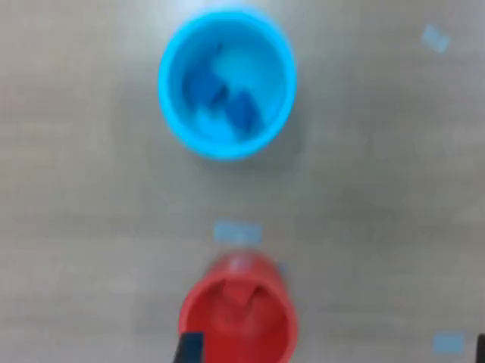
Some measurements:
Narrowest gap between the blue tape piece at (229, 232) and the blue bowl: 73mm
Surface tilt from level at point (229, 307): 7 degrees
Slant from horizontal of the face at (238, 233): 0 degrees
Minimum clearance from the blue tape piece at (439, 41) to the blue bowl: 113mm
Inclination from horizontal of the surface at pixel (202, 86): 11 degrees
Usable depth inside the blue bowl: 72mm
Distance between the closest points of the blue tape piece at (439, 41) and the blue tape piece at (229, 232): 208mm
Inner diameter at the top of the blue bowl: 91mm
